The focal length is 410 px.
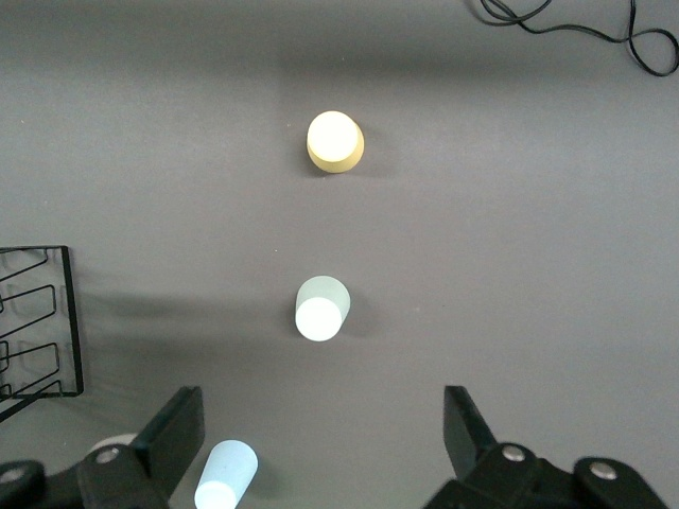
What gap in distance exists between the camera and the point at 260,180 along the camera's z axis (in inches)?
22.12

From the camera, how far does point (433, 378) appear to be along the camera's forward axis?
0.604 meters

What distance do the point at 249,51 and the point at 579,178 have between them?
1.547 ft

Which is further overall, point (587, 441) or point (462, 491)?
point (587, 441)

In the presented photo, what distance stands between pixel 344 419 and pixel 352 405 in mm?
26

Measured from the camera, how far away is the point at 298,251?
1.893 ft

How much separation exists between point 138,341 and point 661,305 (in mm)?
757

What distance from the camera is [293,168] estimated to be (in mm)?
558

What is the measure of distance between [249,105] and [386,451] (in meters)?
0.541

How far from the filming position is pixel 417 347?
59.6 cm

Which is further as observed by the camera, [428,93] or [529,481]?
[428,93]

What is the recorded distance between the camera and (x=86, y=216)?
1.890ft

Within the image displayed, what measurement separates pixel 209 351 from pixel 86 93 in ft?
1.292

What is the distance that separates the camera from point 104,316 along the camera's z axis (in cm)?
60.0

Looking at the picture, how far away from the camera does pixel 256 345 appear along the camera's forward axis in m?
0.601

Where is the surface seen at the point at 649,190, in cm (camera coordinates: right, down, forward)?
(41.6, -8.9, 55.0)

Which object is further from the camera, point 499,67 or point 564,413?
point 564,413

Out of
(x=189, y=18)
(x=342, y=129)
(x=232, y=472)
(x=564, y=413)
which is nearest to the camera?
(x=342, y=129)

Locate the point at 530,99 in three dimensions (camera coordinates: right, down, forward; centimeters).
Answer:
(24.8, -20.6, 53.5)

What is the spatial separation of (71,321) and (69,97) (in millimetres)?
318

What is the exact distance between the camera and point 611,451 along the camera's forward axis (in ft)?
2.020

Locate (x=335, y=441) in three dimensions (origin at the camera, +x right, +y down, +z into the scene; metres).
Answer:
(-0.010, 0.284, 0.625)

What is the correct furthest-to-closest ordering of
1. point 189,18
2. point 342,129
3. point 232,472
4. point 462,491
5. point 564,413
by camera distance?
point 564,413, point 232,472, point 189,18, point 342,129, point 462,491
